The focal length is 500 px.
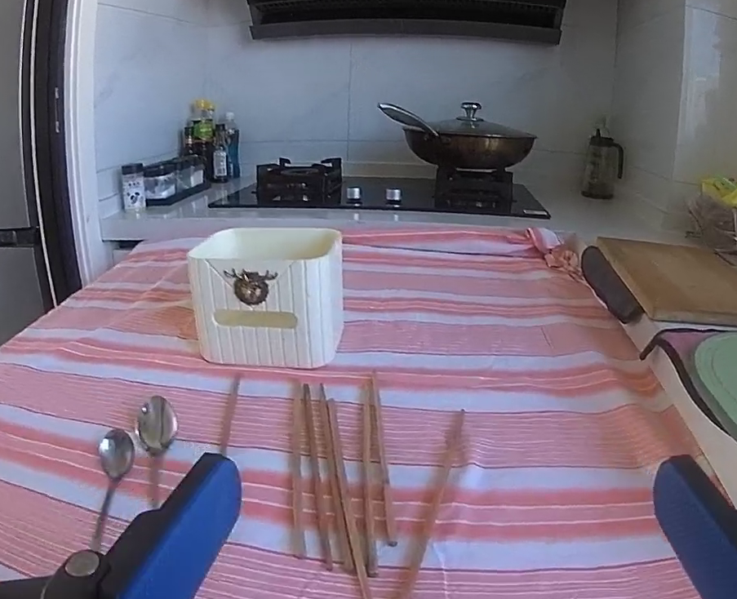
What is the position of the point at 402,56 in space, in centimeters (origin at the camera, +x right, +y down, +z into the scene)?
(8.1, -71.3, 135.2)

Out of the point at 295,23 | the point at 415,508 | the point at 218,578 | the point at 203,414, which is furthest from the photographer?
the point at 295,23

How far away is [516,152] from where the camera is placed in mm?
1069

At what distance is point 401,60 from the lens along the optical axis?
1.36m

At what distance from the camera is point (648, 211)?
101.3cm

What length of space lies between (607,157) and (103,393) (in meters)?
1.28

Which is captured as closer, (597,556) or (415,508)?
(597,556)

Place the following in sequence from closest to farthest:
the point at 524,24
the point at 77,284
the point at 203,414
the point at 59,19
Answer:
the point at 203,414
the point at 59,19
the point at 77,284
the point at 524,24

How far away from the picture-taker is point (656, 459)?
0.36 meters

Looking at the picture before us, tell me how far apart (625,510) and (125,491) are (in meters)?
0.40

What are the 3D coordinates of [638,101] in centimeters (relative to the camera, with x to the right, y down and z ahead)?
(66.9, -51.4, 107.0)

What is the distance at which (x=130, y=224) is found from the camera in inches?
40.58

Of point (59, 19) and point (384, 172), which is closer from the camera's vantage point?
point (59, 19)

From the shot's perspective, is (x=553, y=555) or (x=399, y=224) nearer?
(x=553, y=555)

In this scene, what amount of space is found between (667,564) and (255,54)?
1.58 meters

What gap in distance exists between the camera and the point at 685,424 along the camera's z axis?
0.39 meters

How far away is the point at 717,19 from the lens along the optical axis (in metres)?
0.74

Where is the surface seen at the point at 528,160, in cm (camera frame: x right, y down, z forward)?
(46.5, -41.6, 139.3)

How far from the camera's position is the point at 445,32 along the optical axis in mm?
1240

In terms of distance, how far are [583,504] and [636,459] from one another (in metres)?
0.08

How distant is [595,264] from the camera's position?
0.72 metres

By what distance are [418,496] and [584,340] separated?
0.32 metres

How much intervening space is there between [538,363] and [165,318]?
1.609 ft
